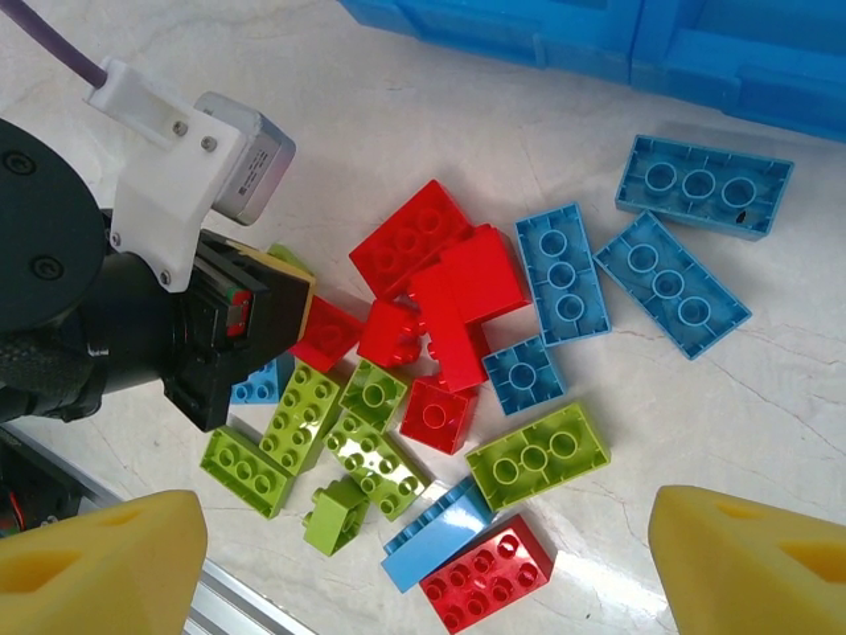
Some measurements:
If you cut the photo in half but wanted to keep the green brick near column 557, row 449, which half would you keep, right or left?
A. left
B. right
B
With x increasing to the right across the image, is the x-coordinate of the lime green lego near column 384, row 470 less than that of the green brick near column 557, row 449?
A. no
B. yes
B
